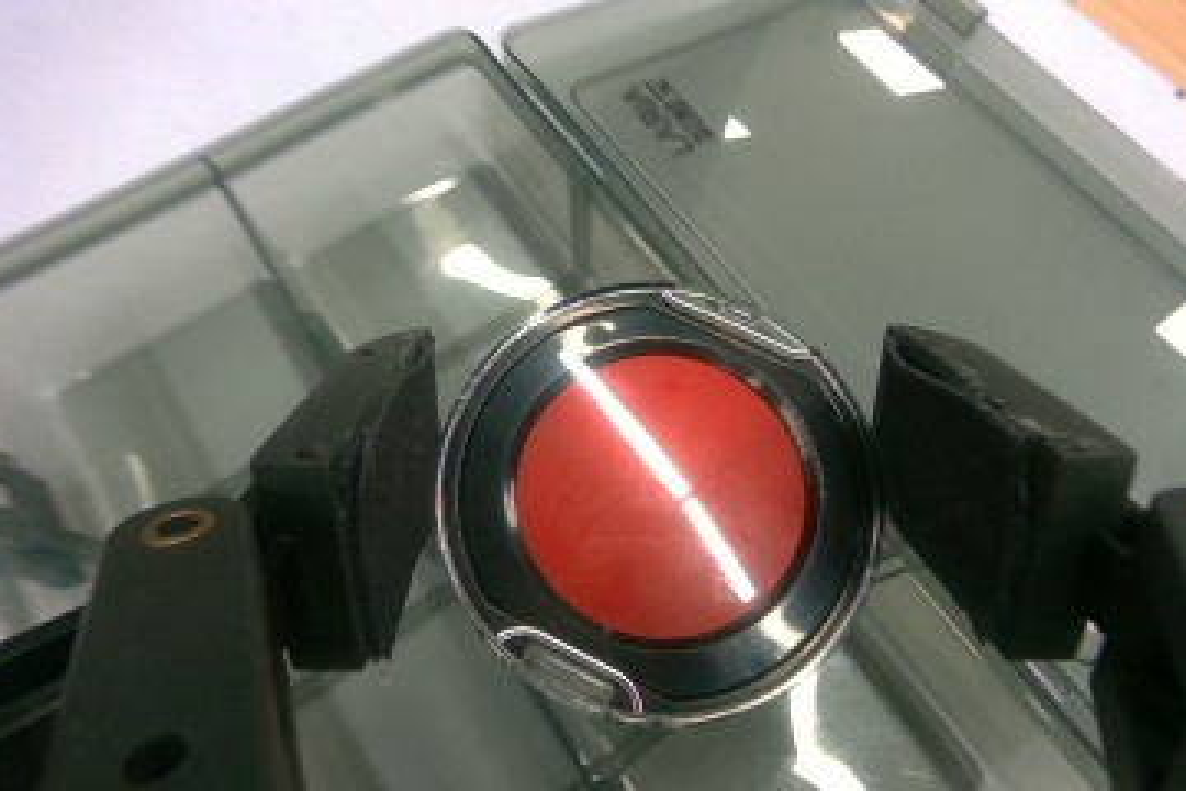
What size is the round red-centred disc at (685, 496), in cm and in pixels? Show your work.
Physical size ≈ 3.6 cm
Edges: (515, 496), (805, 496)
Size in pixels = 805 − 515 = 290 px
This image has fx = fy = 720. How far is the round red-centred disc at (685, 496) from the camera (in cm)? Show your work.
Distance = focal length × physical size ÷ size in pixels = 720 × 3.6 ÷ 290 = 8.9 cm
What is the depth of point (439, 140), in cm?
20.4
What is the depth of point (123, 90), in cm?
21.0
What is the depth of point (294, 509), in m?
0.065
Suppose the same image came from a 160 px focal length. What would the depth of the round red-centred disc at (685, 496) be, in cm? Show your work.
Distance = focal length × physical size ÷ size in pixels = 160 × 3.6 ÷ 290 = 2.0 cm
